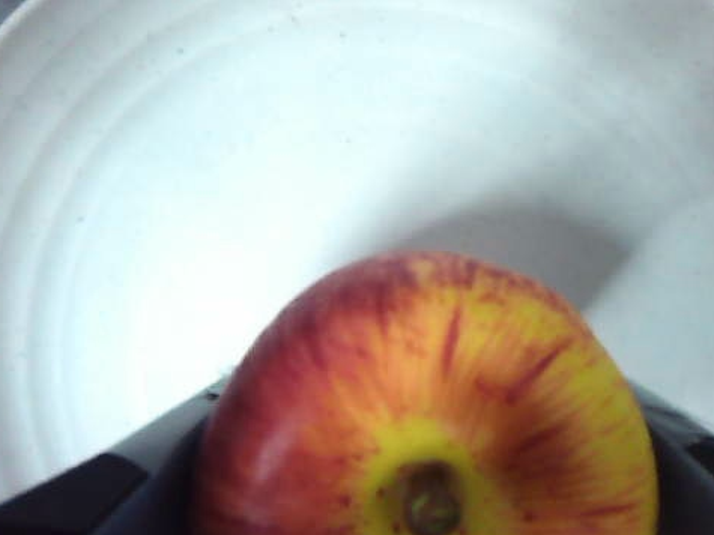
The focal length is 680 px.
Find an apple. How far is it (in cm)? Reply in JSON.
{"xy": [430, 412], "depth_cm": 8.3}
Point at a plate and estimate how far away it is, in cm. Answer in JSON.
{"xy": [256, 96], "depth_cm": 14.1}
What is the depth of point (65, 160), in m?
0.138
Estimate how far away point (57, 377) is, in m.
0.147
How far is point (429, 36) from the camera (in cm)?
13.6
